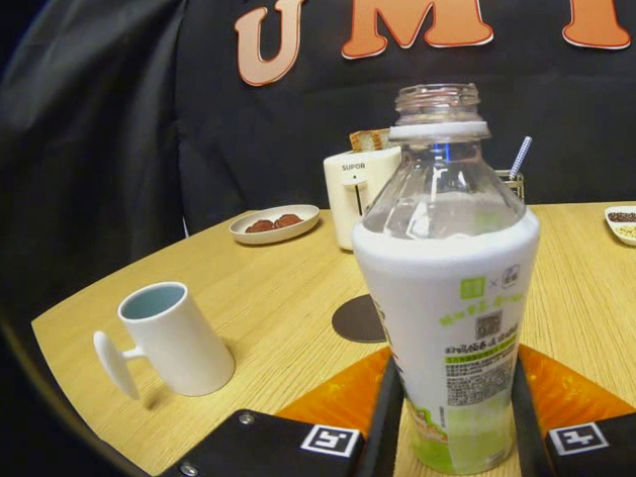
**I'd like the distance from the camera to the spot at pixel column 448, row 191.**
8.2 cm.

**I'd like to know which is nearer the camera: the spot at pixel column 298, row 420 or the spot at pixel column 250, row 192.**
The spot at pixel column 298, row 420.

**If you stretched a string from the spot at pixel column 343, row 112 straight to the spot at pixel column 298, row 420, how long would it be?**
77.2 cm.

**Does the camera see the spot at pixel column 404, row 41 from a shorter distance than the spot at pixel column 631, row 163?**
No.

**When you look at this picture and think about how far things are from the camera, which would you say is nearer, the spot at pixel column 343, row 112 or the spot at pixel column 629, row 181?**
The spot at pixel column 629, row 181.

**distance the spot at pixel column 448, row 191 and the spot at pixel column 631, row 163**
68.0 cm.

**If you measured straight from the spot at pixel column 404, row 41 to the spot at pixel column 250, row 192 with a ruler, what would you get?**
68.4 cm.

